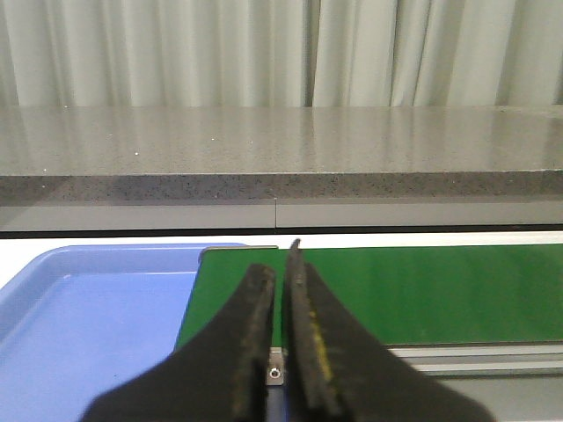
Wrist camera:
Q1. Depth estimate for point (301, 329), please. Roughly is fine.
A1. 8 centimeters.

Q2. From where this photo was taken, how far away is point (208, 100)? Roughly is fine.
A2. 118 centimeters.

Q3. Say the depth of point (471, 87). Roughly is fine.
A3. 117 centimeters.

